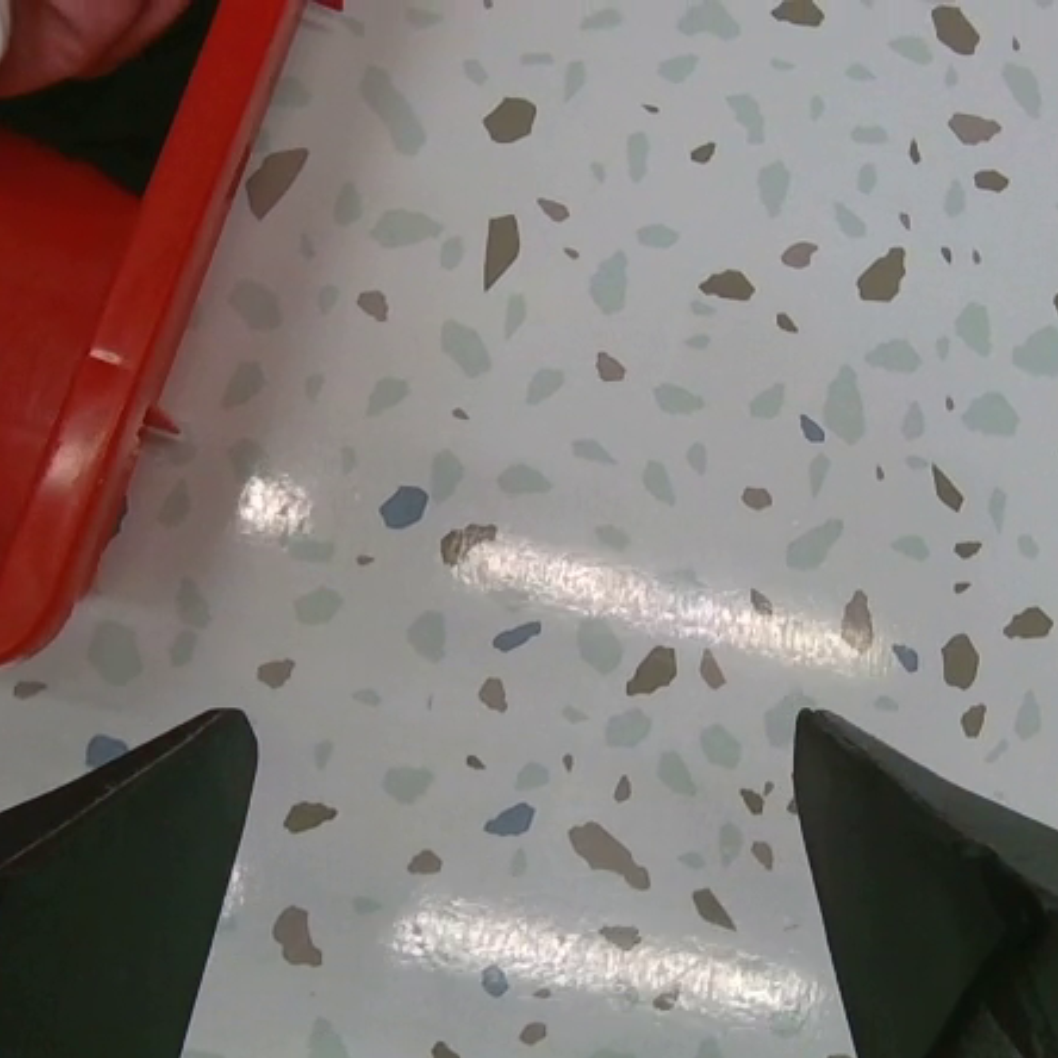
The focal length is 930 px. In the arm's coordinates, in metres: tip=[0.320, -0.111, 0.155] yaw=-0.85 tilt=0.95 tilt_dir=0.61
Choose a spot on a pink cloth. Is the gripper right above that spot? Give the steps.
Pink cloth: at (44, 46)
Going straight down, the gripper lands at: (464, 703)
Gap right in the image: about -0.113 m
Gap up in the image: about 0.166 m
Image right, in the arm's axes = (cos(yaw), sin(yaw)) = (cos(-0.85), sin(-0.85)) = (0.660, -0.751)
Image up, in the arm's axes = (-sin(yaw), cos(yaw)) = (0.751, 0.660)
Move = gap right * image right + gap up * image up = -0.113 * (0.660, -0.751) + 0.166 * (0.751, 0.660) = (0.050, 0.194) m
New position = tip + move = (0.320, -0.111) + (0.050, 0.194) = (0.370, 0.083) m
Distance to move = sqrt(0.050^2 + 0.194^2) = 0.200 m
Lined up (within 0.02 m)? 0.200 >= 0.02, so no
